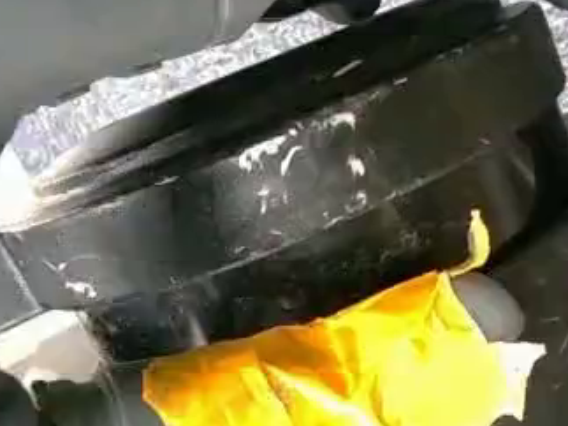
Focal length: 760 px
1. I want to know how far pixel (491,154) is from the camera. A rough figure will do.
0.13 metres.
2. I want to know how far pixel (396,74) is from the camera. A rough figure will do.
0.12 metres.
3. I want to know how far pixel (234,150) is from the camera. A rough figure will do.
0.12 metres.
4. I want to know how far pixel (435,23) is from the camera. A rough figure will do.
0.14 metres.
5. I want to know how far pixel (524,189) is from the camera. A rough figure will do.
0.13 metres.
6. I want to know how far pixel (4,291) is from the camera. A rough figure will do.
0.15 metres.
